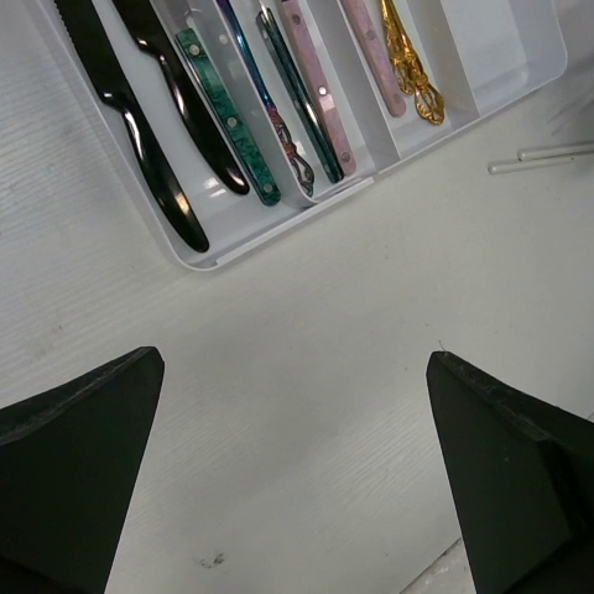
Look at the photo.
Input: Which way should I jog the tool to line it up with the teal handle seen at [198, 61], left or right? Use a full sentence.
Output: From the hand's current position, the teal handle seen at [198, 61] is to the left.
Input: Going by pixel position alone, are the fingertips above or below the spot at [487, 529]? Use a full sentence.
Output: The fingertips appear above the spot at [487, 529] in the picture.
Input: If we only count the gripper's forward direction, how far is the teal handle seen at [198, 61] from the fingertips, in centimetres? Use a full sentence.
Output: The along-axis distance from the fingertips to the teal handle seen at [198, 61] works out to 21.4 cm.
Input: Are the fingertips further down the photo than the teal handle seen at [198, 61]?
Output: Yes.
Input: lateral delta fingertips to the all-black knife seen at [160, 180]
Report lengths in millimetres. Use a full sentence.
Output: The off-center distance of the all-black knife seen at [160, 180] from the gripper centerline is 87 mm to the left.
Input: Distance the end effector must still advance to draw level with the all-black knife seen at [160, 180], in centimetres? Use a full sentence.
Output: Only counting the approach direction, the all-black knife seen at [160, 180] is forward of the fingertip plane by 15.8 cm.
